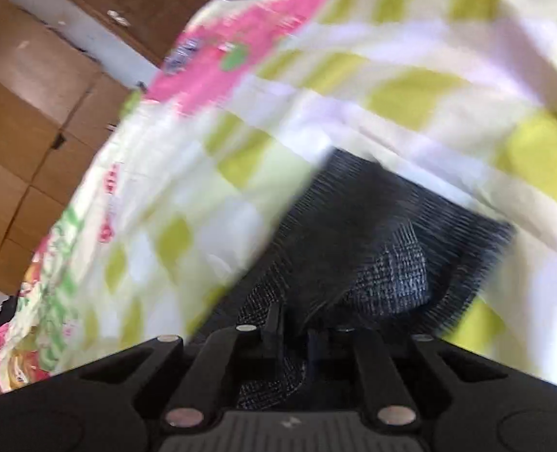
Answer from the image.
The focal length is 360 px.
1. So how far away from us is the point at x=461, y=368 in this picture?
7.0 centimeters.
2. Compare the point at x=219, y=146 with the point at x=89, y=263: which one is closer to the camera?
The point at x=219, y=146.
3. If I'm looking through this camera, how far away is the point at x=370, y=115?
20.1 centimeters.
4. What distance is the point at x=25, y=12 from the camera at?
142.6 centimeters.
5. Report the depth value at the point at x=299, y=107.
25.8 centimeters.
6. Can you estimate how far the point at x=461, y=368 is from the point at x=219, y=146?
30.0 centimeters.
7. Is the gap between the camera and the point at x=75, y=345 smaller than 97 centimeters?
Yes.
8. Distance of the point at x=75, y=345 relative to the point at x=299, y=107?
43.6 centimeters.
